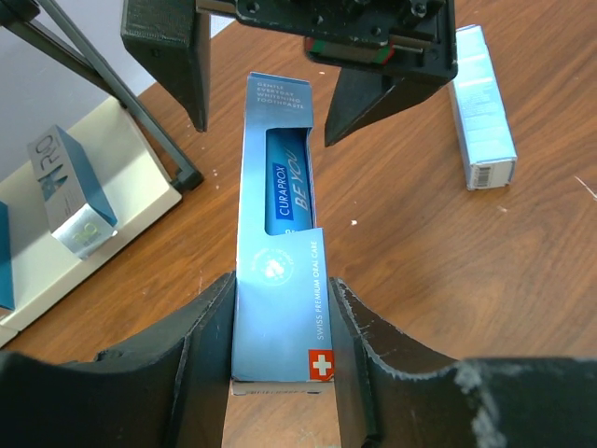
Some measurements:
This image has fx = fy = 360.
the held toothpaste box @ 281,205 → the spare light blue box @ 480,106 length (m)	0.224
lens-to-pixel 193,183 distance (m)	0.405
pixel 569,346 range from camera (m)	0.232
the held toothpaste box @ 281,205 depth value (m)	0.159
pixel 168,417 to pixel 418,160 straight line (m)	0.309
